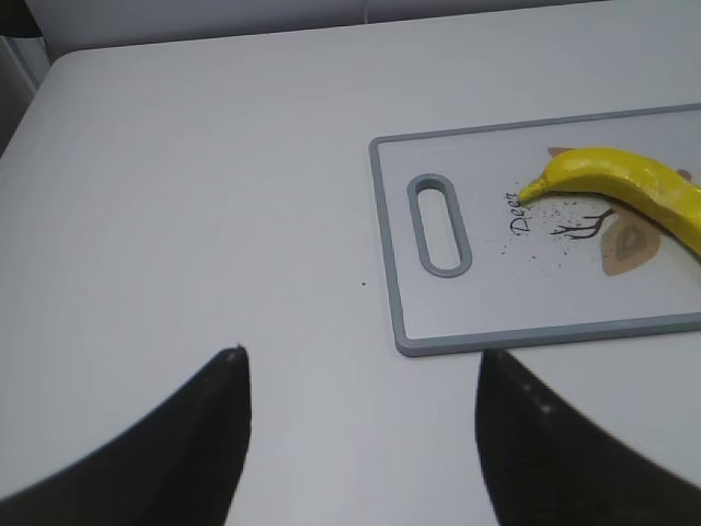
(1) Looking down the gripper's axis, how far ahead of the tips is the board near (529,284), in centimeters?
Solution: about 24.1 centimeters
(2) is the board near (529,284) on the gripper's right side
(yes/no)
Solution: yes
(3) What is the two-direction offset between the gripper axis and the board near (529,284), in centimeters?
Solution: 12.1 centimeters right, 8.8 centimeters down
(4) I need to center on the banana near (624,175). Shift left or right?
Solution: right
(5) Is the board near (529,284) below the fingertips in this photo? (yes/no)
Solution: no
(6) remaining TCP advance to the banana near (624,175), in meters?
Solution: about 0.289 meters
